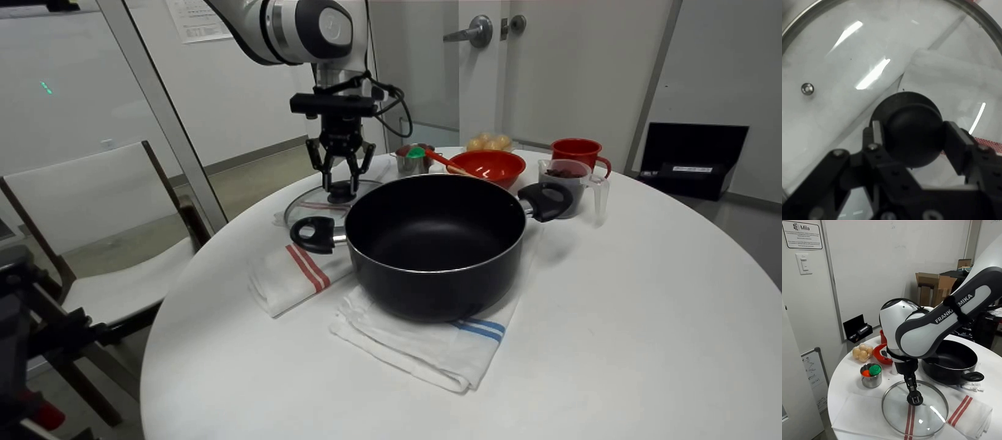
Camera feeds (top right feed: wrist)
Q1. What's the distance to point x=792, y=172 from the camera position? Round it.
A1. ~8 inches

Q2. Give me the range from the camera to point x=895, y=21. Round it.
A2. ~8 inches

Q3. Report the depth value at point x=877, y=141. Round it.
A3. ~5 inches

